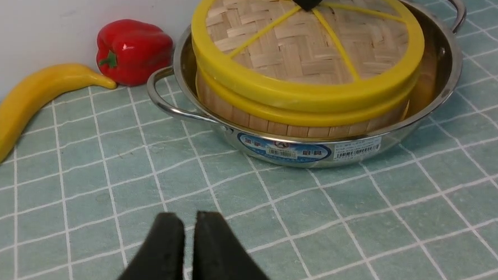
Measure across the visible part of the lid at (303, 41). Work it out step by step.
Physical span ~ 21.7 cm
Edge pixels: (192, 24), (420, 59)
Span in the image = sqrt((420 - 192)**2 + (59 - 24)**2) = 231 px
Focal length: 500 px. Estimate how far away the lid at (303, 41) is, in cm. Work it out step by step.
Depth = focal length * physical span / span in the image = 500 * 21.7 / 231 = 47.0 cm
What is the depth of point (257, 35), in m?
0.487
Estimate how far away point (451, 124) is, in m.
0.514
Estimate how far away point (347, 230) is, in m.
0.436
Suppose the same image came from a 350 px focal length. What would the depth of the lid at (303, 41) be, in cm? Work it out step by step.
Depth = focal length * physical span / span in the image = 350 * 21.7 / 231 = 32.9 cm
